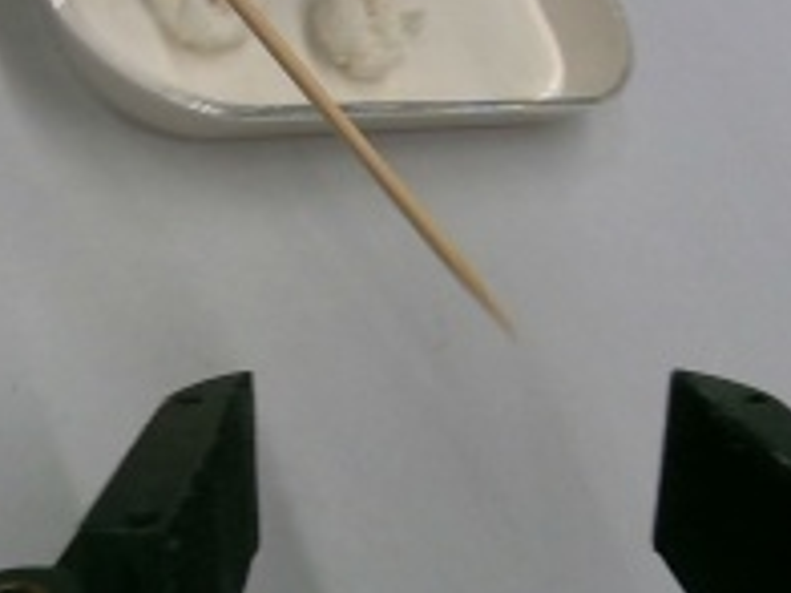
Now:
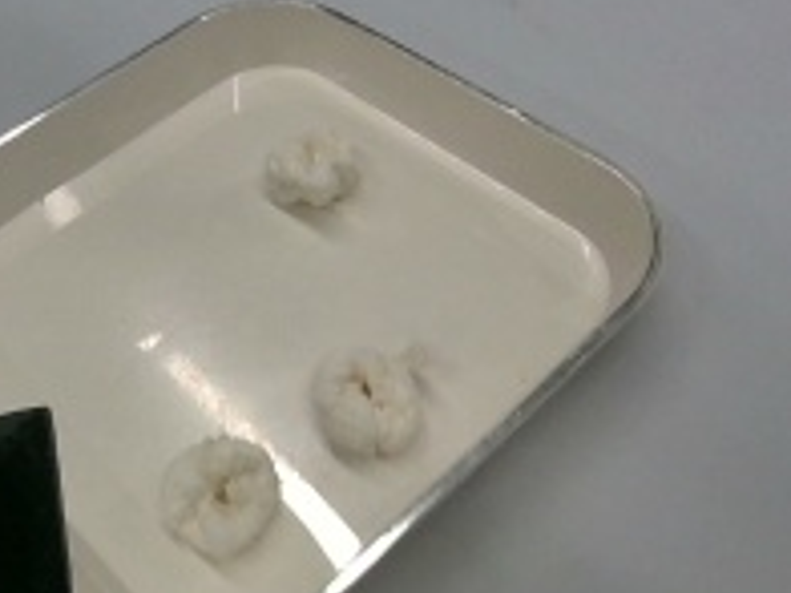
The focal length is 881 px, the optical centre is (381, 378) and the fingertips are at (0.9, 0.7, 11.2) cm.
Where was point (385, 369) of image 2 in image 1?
[390, 8]
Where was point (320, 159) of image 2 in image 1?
out of view
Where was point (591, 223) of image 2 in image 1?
[571, 44]
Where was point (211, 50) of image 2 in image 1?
out of view
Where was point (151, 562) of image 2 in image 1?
[105, 2]
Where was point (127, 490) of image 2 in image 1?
out of view
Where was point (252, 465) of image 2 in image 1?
out of view
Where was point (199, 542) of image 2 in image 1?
[169, 13]
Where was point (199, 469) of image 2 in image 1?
out of view
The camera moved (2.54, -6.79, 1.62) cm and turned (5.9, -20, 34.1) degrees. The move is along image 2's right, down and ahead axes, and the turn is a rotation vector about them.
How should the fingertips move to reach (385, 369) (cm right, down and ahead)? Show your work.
Same point in image 1: (390, 8)
Lens distortion: small
Corrected for the turn = (390, 8) rotated by (-5.9, 20, -34.1) degrees = (499, 68)
Parallax in y = 68 − 369 = -301 px
Pixels from centre = 68 − 378 = -310 px
Depth = (focal length × move down − pixels from centre × move ahead) / parallax = (881 × (-6.79) − (-310) × 1.62) / (-301) = (-5981.99 − (-502.2)) / (-301) = -5479.79 / (-301) = 18.2 cm
Right of the camera = (x − centre x) × depth / focal length = (385 − 381) × 18.2 / 881 = 0.1 cm
Down from the camera = (y − centre y) × depth / focal length = (369 − 378) × 18.2 / 881 = -0.2 cm
From the fingertips = (right, down, depth) − fingertips = (0.1, -0.2, 18.2) − (0.9, 0.7, 11.2) = (-0.8, -0.9, 7.0) cm
Between the fingers? no
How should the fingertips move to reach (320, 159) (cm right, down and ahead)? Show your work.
Same point in image 1: out of view, so can't triangulate
Depth by eye ≈ 21.7 cm
Right of the camera = (x − centre x) × depth / focal length = (320 − 381) × 21.7 / 881 = -1.5 cm
Down from the camera = (y − centre y) × depth / focal length = (159 − 378) × 21.7 / 881 = -5.4 cm
From the fingertips = (right, down, depth) − fingertips = (-1.5, -5.4, 21.7) − (0.9, 0.7, 11.2) = (-2.4, -6.1, 10.5) cm
Between the fingers? no
